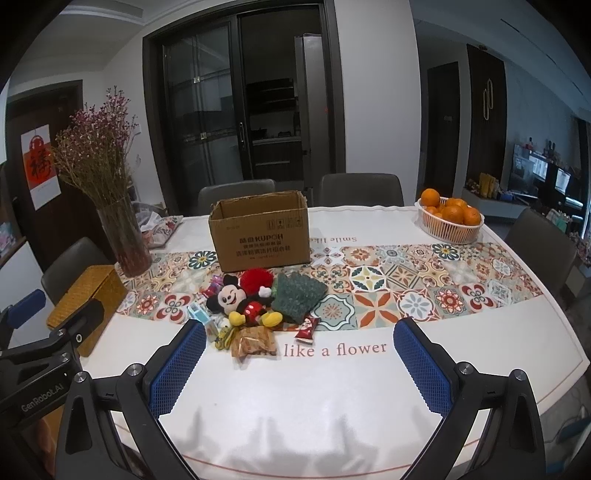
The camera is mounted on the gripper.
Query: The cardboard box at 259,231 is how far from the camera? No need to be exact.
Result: The estimated depth of the cardboard box at 259,231 from the camera is 523 mm.
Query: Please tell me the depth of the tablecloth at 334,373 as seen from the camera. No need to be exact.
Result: The tablecloth at 334,373 has a depth from the camera of 336 mm.
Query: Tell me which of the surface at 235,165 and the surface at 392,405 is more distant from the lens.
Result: Given the surface at 235,165 and the surface at 392,405, the farther one from the lens is the surface at 235,165.
